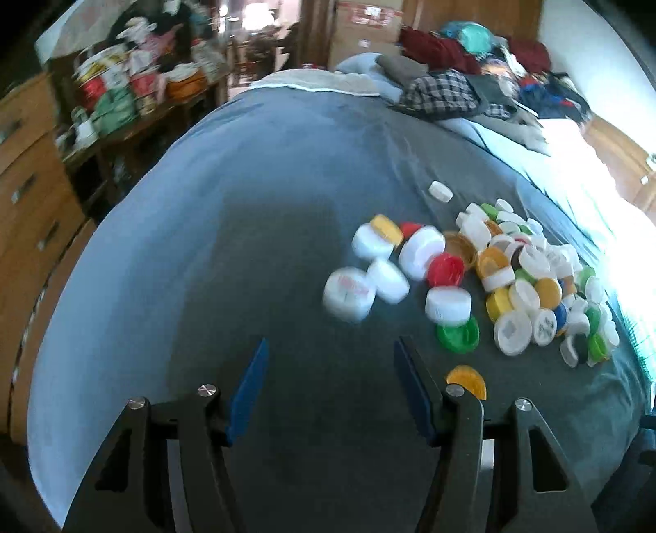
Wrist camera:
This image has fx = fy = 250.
* **deeper of the green cap at pixel (x=461, y=339) and the red cap at pixel (x=447, y=269):** The red cap
* **the white cap at pixel (x=392, y=287) overall length:** 31 mm
* **range the grey bedcover at pixel (x=226, y=245) to the red cap at pixel (x=447, y=269):** 160 mm
